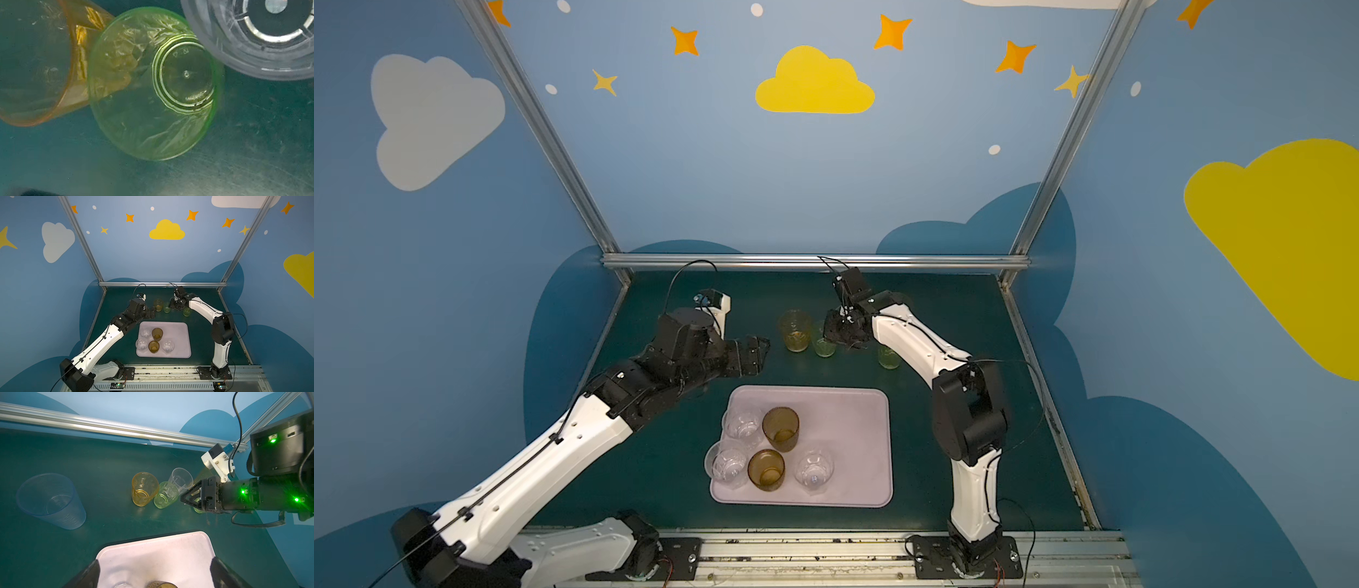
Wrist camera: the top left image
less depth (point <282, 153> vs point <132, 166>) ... Point <282, 153>
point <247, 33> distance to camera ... 18.3 cm
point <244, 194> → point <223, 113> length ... 5.8 cm
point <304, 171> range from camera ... 18.2 cm
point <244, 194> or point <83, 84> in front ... Point <83, 84>
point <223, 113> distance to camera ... 20.0 cm
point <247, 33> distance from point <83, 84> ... 11.4 cm
